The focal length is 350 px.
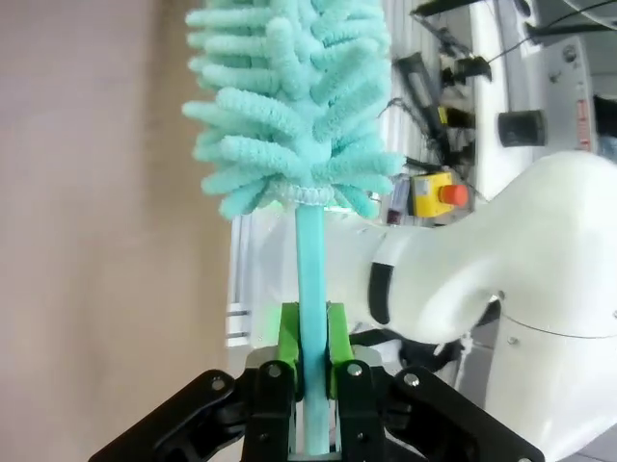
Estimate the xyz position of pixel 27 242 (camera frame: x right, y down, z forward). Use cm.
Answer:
(-18.3, 0.4, 17.5)

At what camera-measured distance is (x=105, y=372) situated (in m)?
0.213

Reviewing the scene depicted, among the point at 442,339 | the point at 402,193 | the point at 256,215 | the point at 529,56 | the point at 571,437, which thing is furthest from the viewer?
the point at 529,56

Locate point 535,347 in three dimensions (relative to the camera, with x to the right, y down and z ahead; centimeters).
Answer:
(16.0, 7.9, 20.3)

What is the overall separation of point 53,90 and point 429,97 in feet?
2.009

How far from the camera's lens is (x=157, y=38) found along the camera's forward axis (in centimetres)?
21.3

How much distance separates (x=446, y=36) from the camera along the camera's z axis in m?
0.546

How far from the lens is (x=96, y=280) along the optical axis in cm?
20.8

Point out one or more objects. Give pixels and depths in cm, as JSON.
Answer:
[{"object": "smooth plastic handle", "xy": [310, 290], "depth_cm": 12.3}]

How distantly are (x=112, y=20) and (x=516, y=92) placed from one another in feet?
2.790

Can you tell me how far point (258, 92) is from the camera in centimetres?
10.0

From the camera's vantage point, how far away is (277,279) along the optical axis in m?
0.439

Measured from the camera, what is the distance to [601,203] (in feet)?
0.560

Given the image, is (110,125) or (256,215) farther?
(256,215)

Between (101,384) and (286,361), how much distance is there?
0.188 metres

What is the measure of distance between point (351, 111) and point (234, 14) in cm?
4.9

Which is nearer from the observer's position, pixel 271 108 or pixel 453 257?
pixel 271 108

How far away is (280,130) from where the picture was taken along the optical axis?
99mm
